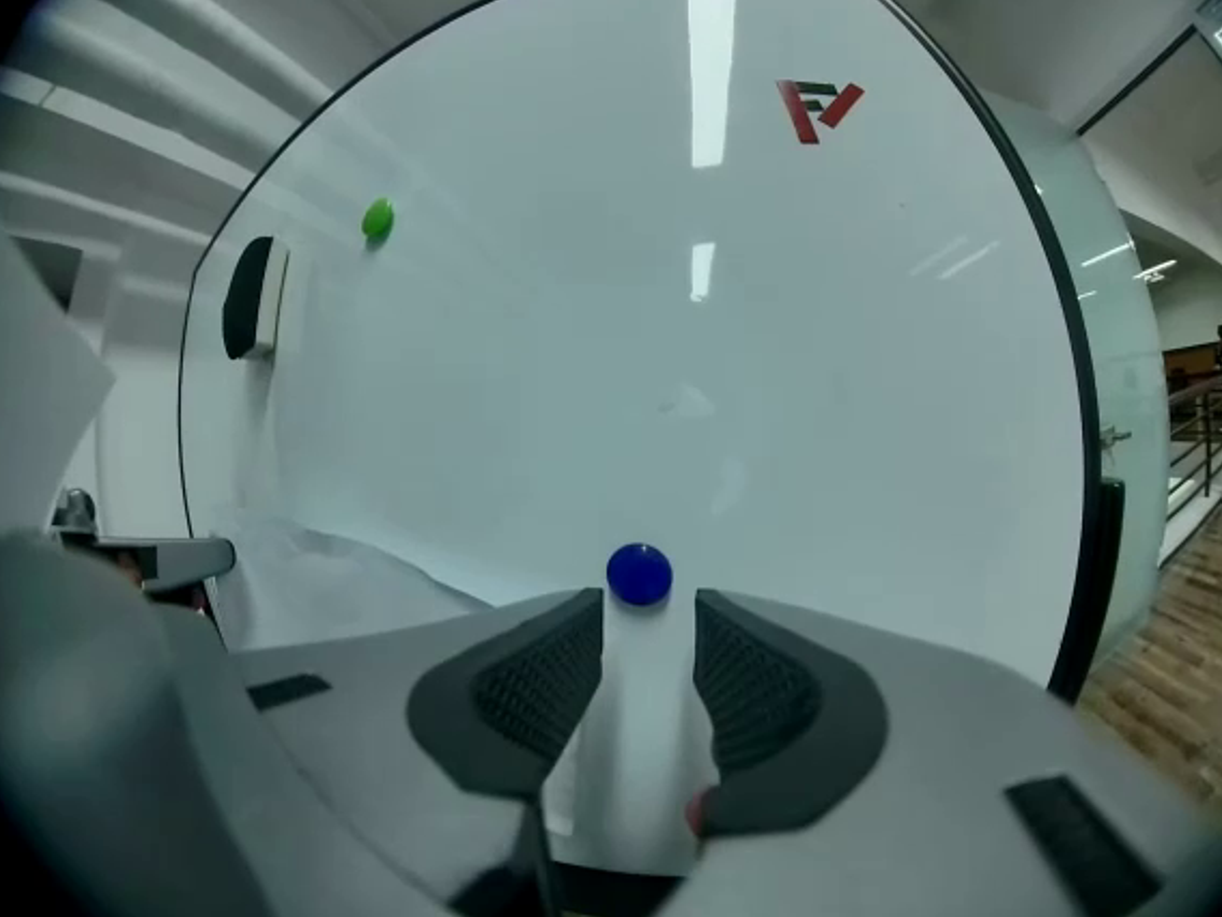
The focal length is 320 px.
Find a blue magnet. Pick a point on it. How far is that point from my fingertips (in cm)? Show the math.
Where the fingertips would meet: pixel (625, 579), depth ≈ 10.7 cm
Blue magnet: pixel (637, 575), depth ≈ 13.6 cm
Ahead = object depth − fingertip depth = 13.6 − 10.7 = 2.9 cm
Right of the fingertips ≈ 0.4 cm
Down from the fingertips ≈ 1.3 cm
Total distance = √(ahead² + right² + down²) = √(2.9² + 0.4² + 1.3²) = 3.2 cm
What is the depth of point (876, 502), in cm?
12.6
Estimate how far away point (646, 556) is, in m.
0.137
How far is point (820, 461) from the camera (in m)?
0.131
